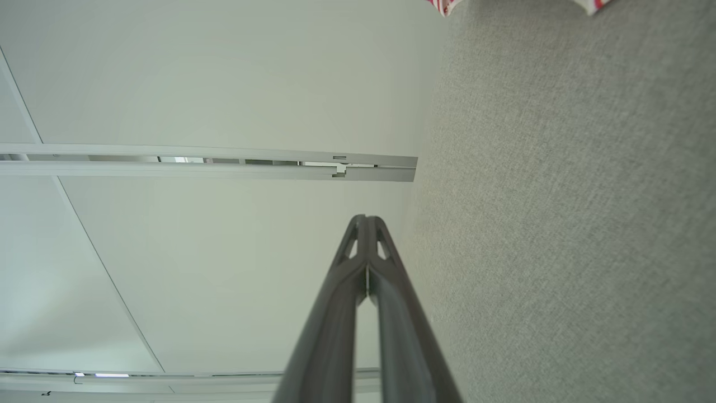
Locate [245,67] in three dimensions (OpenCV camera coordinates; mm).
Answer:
(-239, -284, 583)

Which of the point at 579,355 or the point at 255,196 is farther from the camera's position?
the point at 255,196

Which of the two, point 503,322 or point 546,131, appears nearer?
point 546,131

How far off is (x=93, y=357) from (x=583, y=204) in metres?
1.478

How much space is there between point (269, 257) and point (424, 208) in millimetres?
605

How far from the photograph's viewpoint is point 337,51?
60.0 centimetres

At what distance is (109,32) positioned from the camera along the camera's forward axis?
52.1 cm

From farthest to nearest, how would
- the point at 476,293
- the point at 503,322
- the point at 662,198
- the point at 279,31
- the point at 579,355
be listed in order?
the point at 279,31
the point at 476,293
the point at 503,322
the point at 579,355
the point at 662,198

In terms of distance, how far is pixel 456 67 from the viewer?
11.27 inches

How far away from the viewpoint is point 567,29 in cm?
14.7

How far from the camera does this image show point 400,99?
0.675 m

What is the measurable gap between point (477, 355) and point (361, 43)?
0.610 meters

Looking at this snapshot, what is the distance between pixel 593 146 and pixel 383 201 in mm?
672

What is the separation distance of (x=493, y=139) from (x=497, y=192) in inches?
1.65

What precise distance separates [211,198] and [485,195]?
2.252 ft

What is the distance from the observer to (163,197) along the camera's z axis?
0.695 m

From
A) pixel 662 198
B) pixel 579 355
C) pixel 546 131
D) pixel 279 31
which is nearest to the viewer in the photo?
pixel 662 198

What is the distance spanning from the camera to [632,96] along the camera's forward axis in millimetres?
115

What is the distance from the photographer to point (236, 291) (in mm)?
879

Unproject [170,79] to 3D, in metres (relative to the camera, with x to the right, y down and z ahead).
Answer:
(-0.401, -0.259, 0.579)

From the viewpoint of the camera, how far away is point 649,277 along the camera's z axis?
0.109 metres

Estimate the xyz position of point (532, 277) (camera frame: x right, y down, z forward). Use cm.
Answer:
(10.9, 4.8, 17.2)

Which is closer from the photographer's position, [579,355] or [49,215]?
[579,355]
